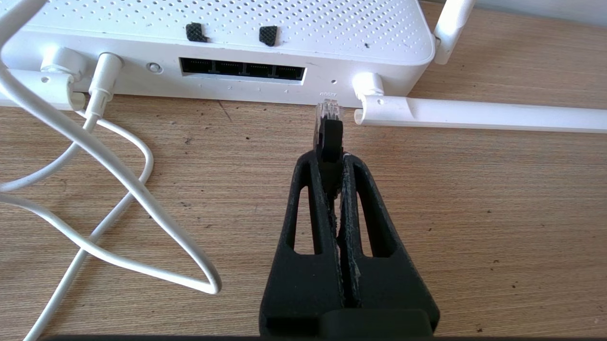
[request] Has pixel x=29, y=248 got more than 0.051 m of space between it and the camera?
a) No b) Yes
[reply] b
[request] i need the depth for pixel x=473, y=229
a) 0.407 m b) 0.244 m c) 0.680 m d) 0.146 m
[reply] d
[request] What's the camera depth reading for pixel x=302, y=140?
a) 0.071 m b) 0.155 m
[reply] b
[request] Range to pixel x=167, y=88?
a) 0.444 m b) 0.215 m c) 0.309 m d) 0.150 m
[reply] d
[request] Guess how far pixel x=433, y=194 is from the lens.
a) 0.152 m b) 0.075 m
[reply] a
